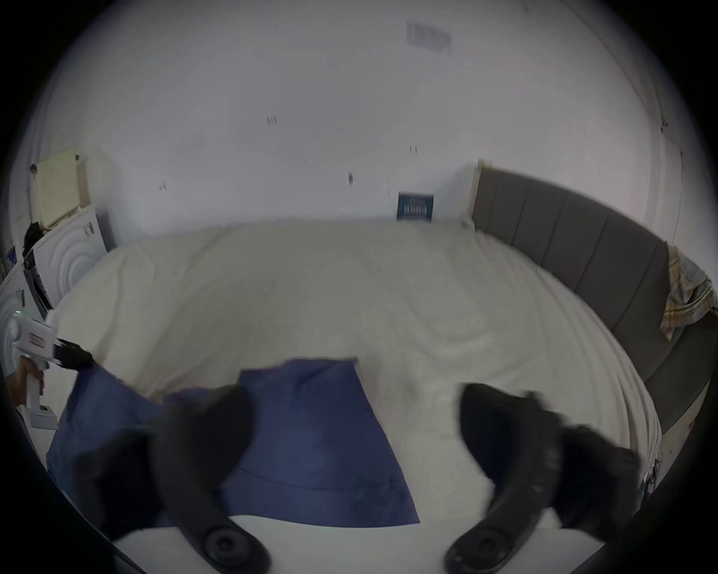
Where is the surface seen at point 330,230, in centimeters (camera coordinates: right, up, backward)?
(-10.3, 20.1, -72.6)

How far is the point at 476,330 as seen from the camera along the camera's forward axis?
13.08 inches

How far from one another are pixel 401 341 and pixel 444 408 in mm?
121

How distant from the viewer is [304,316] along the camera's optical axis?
361 millimetres

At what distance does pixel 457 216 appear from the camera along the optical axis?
979 mm

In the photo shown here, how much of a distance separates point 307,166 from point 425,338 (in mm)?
816

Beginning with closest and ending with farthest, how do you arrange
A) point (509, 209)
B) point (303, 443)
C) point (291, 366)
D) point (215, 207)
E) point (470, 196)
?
point (303, 443) < point (291, 366) < point (509, 209) < point (215, 207) < point (470, 196)

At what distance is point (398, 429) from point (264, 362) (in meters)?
0.203

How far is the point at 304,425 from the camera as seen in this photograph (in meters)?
0.202

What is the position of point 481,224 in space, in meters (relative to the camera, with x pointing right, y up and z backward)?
(0.525, 0.274, -0.793)

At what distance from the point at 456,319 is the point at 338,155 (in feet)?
2.576

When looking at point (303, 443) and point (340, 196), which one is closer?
point (303, 443)

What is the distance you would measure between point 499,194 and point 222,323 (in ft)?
3.158

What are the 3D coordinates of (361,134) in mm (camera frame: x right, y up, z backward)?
(9, 633, -732)

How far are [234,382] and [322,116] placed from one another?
0.931 metres

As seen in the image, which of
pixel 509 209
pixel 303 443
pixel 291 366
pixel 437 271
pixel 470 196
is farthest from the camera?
pixel 470 196

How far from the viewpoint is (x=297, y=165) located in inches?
30.52

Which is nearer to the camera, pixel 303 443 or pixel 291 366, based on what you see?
pixel 303 443

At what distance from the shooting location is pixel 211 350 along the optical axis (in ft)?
0.917

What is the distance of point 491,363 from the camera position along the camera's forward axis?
0.910 ft

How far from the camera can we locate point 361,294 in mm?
417

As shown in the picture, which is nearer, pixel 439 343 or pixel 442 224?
pixel 439 343

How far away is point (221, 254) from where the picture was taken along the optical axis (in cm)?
55.8
